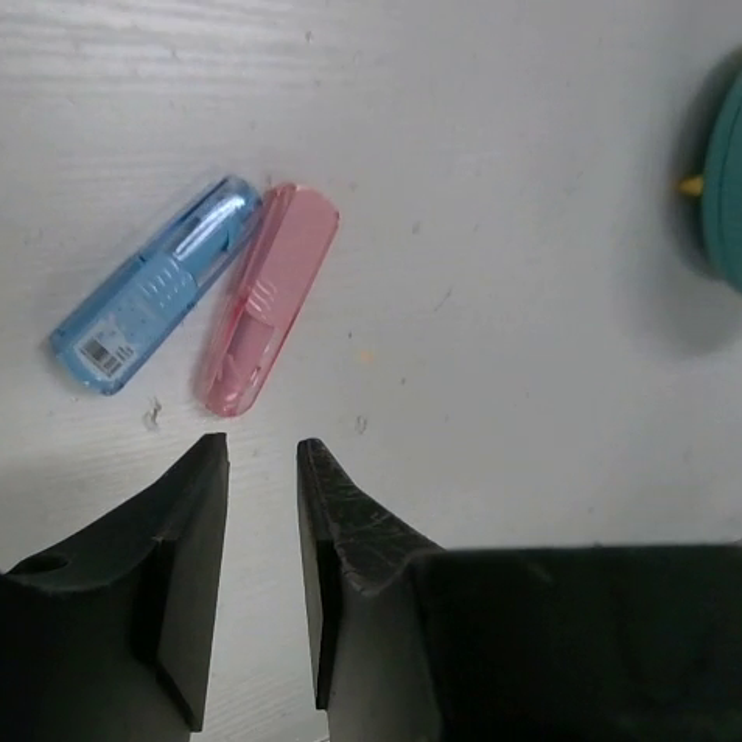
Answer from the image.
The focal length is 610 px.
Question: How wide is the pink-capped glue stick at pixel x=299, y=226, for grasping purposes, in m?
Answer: ~0.025 metres

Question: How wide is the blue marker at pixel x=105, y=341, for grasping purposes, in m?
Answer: ~0.024 metres

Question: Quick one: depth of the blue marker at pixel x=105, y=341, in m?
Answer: ~0.189 metres

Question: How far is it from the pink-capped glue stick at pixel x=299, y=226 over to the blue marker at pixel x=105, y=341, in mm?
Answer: ~78 millimetres

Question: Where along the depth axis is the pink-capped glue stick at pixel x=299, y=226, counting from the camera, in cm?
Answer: ~21.3 centimetres

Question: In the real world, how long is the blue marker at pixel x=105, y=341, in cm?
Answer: ~8.6 centimetres

